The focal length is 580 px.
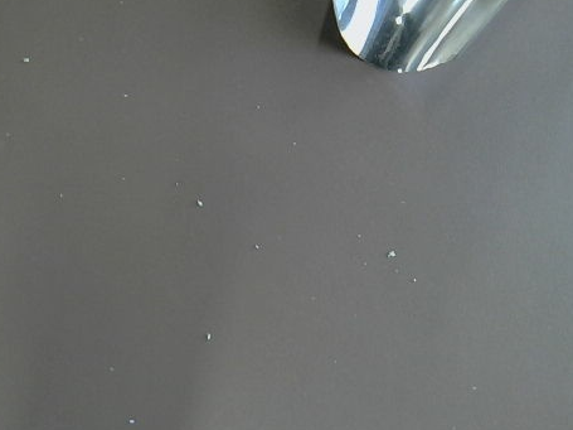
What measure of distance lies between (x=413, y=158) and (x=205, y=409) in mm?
169

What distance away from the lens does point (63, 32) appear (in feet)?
0.986

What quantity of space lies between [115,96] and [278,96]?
8.5 centimetres

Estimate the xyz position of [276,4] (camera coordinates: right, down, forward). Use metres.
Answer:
(-0.005, -0.109, 0.306)

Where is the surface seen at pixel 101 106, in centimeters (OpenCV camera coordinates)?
(-9.7, -5.7, 30.0)

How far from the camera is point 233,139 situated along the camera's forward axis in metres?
0.303

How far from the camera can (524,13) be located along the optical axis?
311 millimetres

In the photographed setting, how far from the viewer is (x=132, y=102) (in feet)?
0.988

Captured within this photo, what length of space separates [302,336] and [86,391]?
0.117 meters

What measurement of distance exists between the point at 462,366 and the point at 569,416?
0.061 m

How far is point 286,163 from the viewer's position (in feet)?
0.997

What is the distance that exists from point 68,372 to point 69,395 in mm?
12

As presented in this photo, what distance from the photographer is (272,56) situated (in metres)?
0.305

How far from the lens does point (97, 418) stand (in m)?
0.296

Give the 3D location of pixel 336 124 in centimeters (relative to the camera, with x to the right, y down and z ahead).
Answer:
(2.6, -4.7, 30.6)

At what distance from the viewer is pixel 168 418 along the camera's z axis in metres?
0.297

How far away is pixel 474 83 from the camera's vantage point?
0.309 m

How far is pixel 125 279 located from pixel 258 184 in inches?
3.36
